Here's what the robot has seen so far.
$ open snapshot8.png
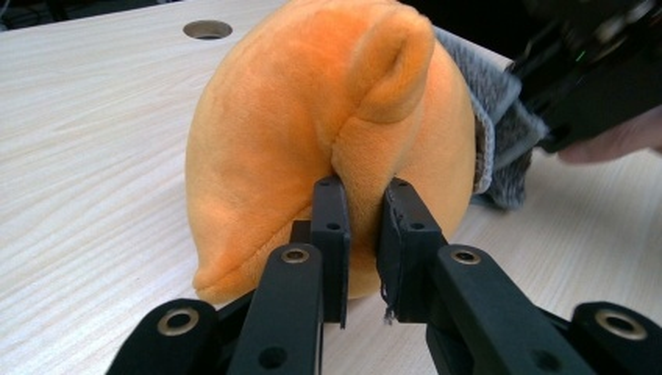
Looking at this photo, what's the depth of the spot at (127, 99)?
26.1 cm
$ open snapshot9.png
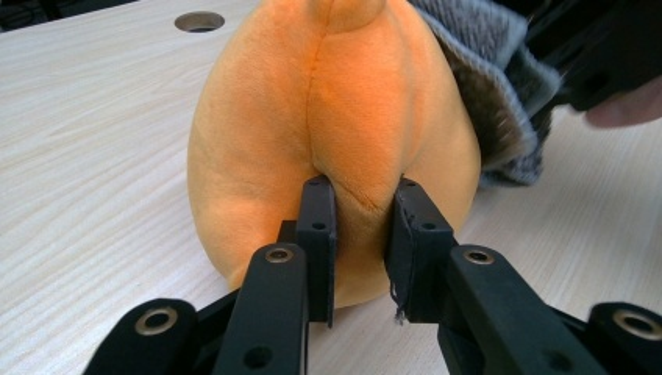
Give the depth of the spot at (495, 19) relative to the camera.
13.0 cm
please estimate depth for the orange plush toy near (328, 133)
9.1 cm
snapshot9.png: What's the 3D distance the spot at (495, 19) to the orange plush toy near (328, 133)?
9.0 cm
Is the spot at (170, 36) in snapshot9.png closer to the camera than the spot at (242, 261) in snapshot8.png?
nope
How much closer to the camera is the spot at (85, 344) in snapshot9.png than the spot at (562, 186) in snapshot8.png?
10.6 cm
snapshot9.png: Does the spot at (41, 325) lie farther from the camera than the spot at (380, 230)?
yep
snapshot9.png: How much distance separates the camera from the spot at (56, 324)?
15.0 cm
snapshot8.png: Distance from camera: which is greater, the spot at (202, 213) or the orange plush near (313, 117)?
the spot at (202, 213)
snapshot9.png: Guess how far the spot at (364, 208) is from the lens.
9.3 cm
